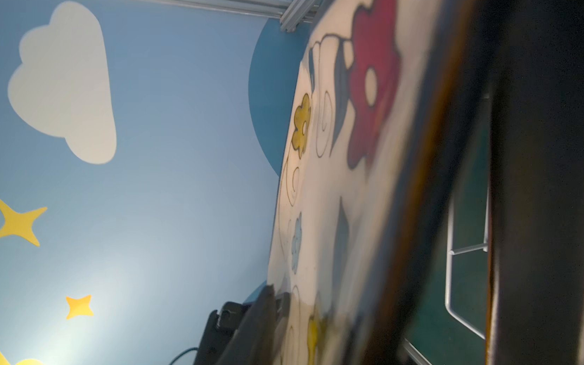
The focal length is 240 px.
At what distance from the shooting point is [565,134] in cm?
8.5

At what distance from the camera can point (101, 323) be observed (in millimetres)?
629

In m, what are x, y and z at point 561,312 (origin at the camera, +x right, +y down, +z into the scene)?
(0.119, 0.054, 0.101)

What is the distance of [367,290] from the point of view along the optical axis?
0.213ft

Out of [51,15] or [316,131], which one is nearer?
[316,131]

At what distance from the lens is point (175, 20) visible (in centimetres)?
56.0

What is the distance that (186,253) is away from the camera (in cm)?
66.7

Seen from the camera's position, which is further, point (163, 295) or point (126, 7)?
point (163, 295)

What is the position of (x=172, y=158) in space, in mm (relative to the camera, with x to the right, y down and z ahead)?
(-297, -59, 613)

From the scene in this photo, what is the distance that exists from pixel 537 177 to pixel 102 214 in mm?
733

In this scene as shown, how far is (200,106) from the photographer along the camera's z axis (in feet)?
2.012

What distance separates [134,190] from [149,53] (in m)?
0.304

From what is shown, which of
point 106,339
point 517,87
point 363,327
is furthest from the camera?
point 106,339

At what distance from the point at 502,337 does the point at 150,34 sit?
0.728 metres

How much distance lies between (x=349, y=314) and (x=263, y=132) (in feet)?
2.100

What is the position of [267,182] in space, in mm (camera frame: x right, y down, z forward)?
(-71, -5, 710)

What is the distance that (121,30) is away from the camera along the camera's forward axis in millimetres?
530

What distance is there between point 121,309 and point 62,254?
17.9cm

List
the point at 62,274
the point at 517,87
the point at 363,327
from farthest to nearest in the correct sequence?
the point at 62,274 → the point at 517,87 → the point at 363,327

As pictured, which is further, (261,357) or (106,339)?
(106,339)

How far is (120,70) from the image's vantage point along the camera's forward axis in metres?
0.545

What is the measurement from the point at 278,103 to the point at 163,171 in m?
0.344

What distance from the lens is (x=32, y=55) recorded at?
0.495 meters
